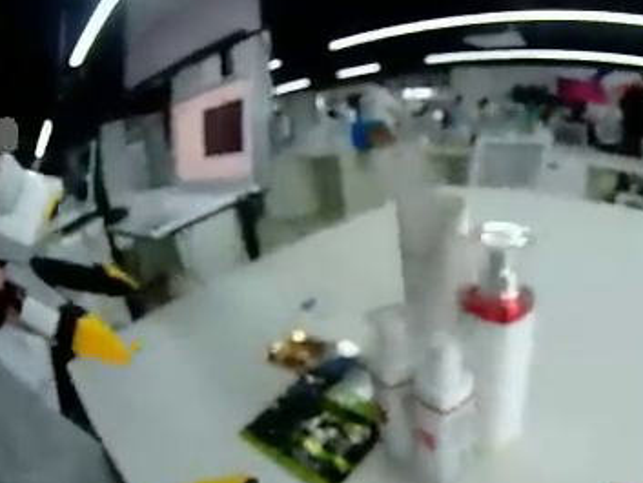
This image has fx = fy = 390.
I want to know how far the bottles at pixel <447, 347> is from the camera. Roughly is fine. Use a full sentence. Seen from the camera, the bottles at pixel <447, 347> lies at a depth of 19 centimetres.
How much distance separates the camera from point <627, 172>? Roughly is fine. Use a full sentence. The camera sees point <627, 172> at a depth of 177 centimetres.
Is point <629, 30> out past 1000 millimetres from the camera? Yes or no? Yes.
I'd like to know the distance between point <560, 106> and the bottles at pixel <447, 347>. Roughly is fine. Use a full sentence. Point <560, 106> and the bottles at pixel <447, 347> are 445 centimetres apart.
